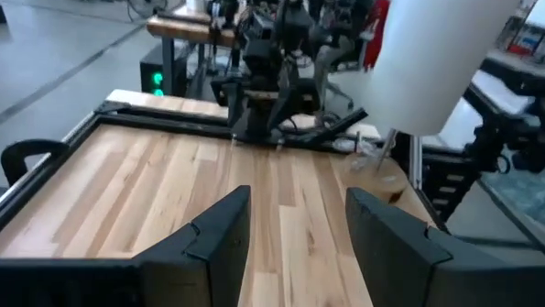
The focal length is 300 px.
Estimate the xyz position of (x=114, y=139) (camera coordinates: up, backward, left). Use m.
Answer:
(0.030, -0.638, 0.340)

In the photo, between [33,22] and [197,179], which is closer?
[197,179]

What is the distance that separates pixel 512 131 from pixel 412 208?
355 mm

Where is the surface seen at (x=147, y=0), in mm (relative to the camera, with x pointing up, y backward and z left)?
(2389, -4599, 1944)

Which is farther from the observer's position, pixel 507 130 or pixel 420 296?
pixel 507 130

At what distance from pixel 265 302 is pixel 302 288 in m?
0.06

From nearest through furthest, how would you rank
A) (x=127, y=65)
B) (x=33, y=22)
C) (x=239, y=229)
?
(x=239, y=229) → (x=127, y=65) → (x=33, y=22)

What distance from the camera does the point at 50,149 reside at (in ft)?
1.78

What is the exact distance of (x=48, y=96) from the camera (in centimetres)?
236.1

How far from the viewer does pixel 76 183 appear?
0.52 meters

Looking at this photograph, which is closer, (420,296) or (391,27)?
(420,296)

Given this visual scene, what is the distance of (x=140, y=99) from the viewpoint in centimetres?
80.4

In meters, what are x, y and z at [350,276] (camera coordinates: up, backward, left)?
(-0.190, -0.456, -0.120)

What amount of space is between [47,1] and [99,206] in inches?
224.61

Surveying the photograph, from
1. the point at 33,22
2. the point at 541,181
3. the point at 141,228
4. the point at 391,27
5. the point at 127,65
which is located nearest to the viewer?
the point at 141,228

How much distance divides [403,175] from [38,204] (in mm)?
687

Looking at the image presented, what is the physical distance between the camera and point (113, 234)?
0.45 meters

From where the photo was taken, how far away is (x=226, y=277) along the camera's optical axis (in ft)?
0.24

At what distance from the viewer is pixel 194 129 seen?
0.70m

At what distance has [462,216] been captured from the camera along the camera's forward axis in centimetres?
201.3

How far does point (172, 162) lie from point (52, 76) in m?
2.79

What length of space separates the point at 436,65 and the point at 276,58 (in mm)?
267

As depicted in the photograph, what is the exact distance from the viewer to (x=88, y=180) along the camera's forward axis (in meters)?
0.53
